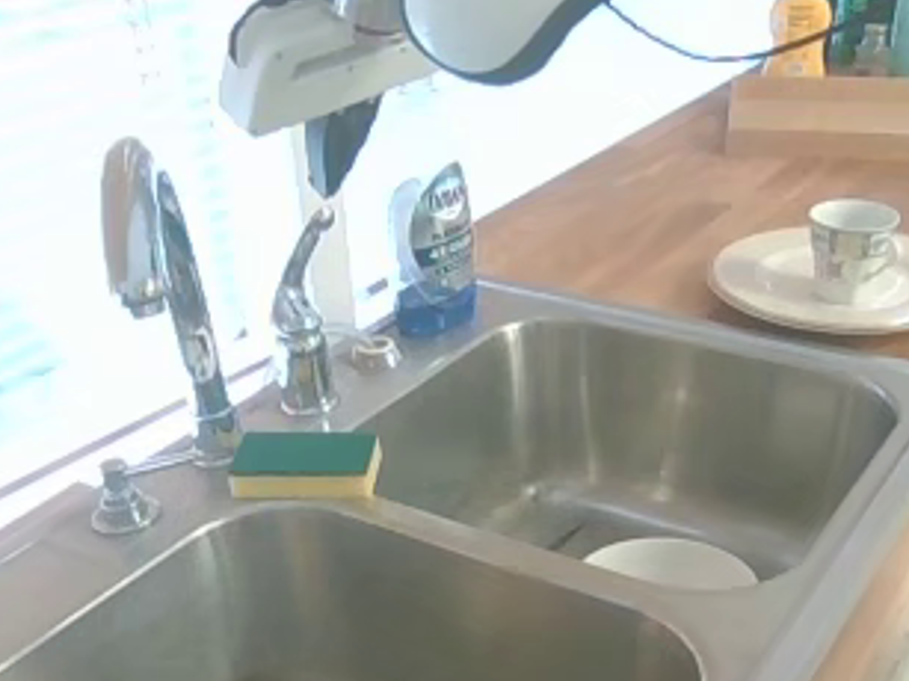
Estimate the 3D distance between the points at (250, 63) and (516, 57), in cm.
19.3
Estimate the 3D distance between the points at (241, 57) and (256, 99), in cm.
2.5
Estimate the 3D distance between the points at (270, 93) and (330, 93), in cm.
5.2
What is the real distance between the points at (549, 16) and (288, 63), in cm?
20.3
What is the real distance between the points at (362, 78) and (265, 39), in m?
0.09
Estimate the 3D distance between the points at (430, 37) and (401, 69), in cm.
20.6
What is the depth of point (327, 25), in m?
0.70
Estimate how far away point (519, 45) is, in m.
0.58
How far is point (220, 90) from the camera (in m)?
0.72
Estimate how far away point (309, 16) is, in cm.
69.9
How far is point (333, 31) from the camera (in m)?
0.71
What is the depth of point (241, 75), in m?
0.70
